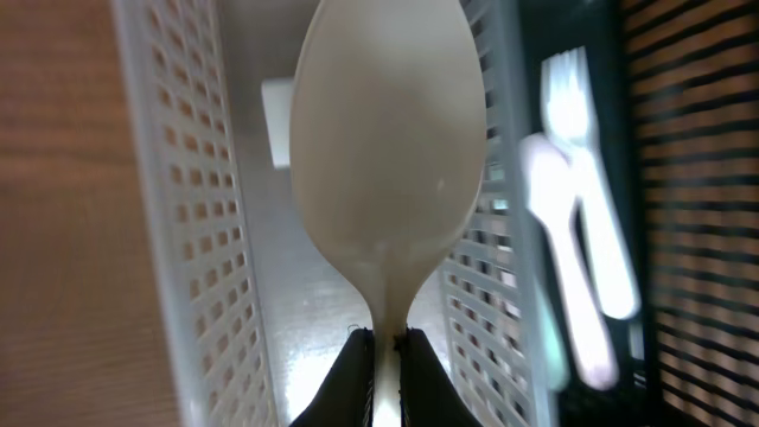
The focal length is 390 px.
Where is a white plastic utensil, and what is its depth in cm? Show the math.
Position in the image: (549, 178)
Edges: (537, 134), (596, 388)
Size in the image = √((596 − 537)² + (388 − 134)²) = 261 px
Real size ≈ 15.8 cm
Distance = focal length × real size ÷ size in the image = 390 × 15.8 ÷ 261 = 23.6 cm
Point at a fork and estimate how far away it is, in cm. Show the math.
Position in the image: (567, 108)
Edges: (556, 55), (615, 317)
Size in the image = √((615 − 556)² + (317 − 55)²) = 269 px
Real size ≈ 15.8 cm
Distance = focal length × real size ÷ size in the image = 390 × 15.8 ÷ 269 = 22.9 cm
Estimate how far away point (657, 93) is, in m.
0.201
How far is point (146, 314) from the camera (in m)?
0.197
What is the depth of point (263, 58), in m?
0.196
